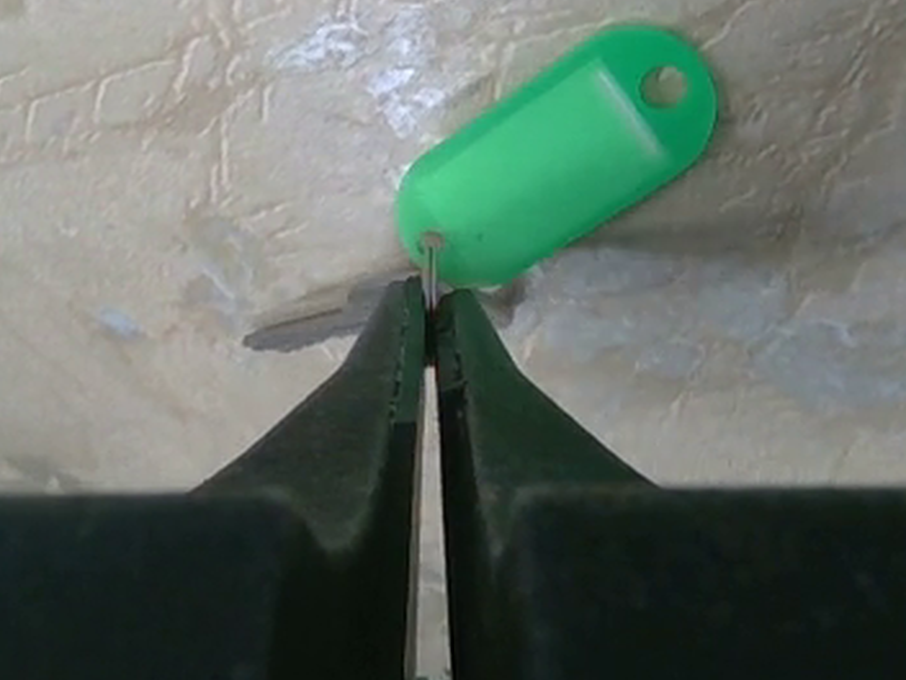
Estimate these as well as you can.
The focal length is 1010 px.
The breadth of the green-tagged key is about 2.2 cm.
